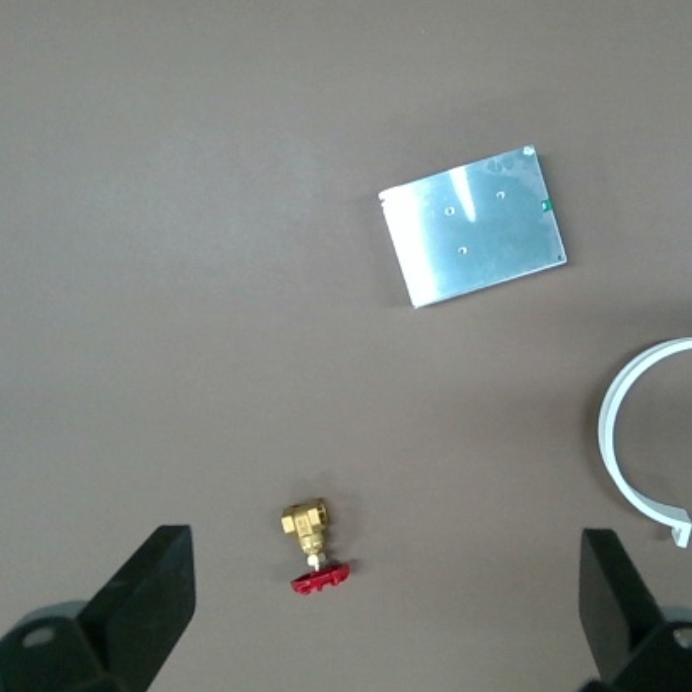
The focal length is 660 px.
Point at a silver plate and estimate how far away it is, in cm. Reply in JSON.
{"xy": [474, 224], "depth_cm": 52.9}
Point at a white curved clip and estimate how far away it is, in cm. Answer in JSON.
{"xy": [672, 516], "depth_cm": 55.8}
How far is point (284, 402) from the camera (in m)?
0.589
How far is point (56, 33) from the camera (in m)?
0.567
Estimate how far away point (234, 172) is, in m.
0.571
